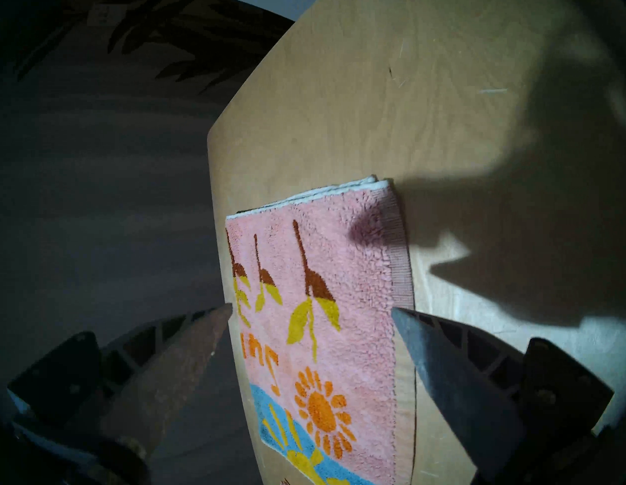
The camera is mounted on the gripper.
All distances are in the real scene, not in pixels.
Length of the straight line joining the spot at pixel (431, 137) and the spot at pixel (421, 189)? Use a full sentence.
Between the spot at pixel (431, 137) and the spot at pixel (421, 189), the distance is 3.1 cm.

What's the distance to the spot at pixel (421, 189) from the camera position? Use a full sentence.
The camera sees the spot at pixel (421, 189) at a depth of 14.7 cm.

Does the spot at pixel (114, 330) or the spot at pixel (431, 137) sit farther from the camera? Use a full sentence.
Comparing the spot at pixel (431, 137) and the spot at pixel (114, 330), the more distant object is the spot at pixel (114, 330).

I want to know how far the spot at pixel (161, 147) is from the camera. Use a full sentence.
The spot at pixel (161, 147) is at a depth of 82.2 cm.

